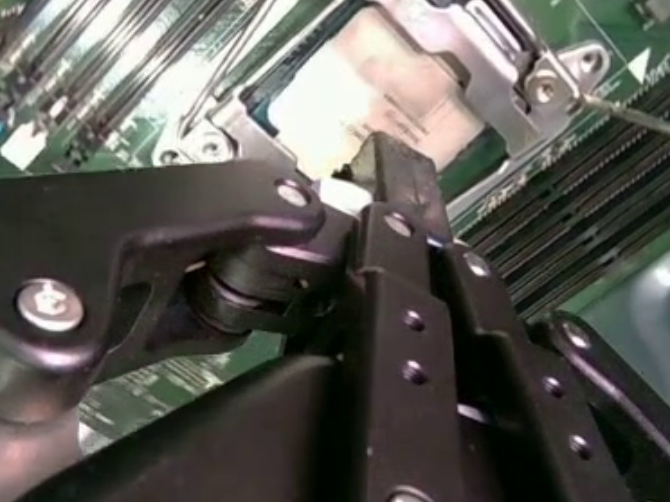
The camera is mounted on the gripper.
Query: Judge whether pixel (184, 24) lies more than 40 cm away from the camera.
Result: No
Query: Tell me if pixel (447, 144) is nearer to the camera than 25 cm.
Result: Yes
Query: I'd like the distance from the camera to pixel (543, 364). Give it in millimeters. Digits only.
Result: 102
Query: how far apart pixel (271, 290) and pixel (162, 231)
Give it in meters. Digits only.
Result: 0.026
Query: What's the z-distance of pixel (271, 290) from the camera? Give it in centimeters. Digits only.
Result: 11.5
